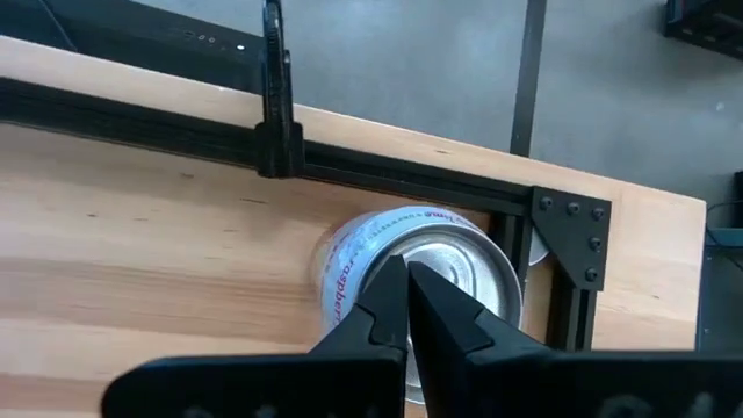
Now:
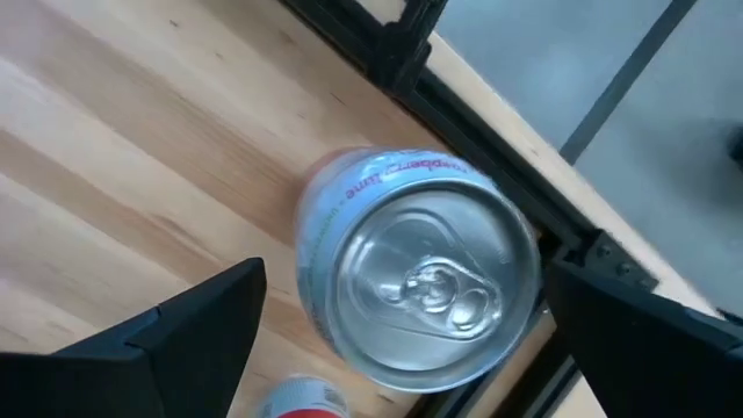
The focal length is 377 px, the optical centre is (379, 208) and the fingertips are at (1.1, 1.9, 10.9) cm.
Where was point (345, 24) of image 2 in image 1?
[224, 144]
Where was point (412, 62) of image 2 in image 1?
[288, 144]
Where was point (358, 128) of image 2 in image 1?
[286, 215]
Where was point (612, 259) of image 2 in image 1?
[557, 205]
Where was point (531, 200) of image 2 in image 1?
[460, 195]
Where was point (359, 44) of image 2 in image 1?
[241, 153]
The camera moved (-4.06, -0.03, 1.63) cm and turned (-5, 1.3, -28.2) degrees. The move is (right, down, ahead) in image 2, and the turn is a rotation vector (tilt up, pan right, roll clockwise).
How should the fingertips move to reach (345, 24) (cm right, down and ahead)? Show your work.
Same point in image 1: (224, 144)
Lens distortion: small
Without the rotation = (224, 144) rotated by (5, -1.3, 28.2) degrees = (269, 39)
Parallax in x = 269 - 345 = -76 px
Pixels from centre = 269 - 379 = -110 px
Depth = (focal length × move right - pixels from centre × move ahead) / parallax = (377 × (-4.06) - (-110) × 1.63) / (-76) = (-1530.62 - (-179.3)) / (-76) = -1351.32 / (-76) = 17.8 cm
Right of the camera = (x - centre x) × depth / focal length = (345 - 379) × 17.8 / 377 = -1.6 cm
Down from the camera = (y - centre y) × depth / focal length = (24 - 208) × 17.8 / 377 = -8.7 cm
Offset = (right, down, depth) - fingertips = (-1.6, -8.7, 17.8) - (1.1, 1.9, 10.9) = (-2.7, -10.6, 6.9) cm
Between the fingers? no
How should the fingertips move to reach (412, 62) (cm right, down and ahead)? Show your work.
Same point in image 1: (288, 144)
Lens distortion: small
Without the rotation = (288, 144) rotated by (5, -1.3, 28.2) degrees = (327, 72)
Parallax in x = 327 - 412 = -85 px
Pixels from centre = 327 - 379 = -52 px
Depth = (focal length × move right - pixels from centre × move ahead) / parallax = (377 × (-4.06) - (-52) × 1.63) / (-85) = (-1530.62 - (-84.76)) / (-85) = -1445.86 / (-85) = 17.0 cm
Right of the camera = (x - centre x) × depth / focal length = (412 - 379) × 17.0 / 377 = 1.5 cm
Down from the camera = (y - centre y) × depth / focal length = (62 - 208) × 17.0 / 377 = -6.6 cm
Offset = (right, down, depth) - fingertips = (1.5, -6.6, 17.0) - (1.1, 1.9, 10.9) = (0.4, -8.5, 6.1) cm
Between the fingers? no
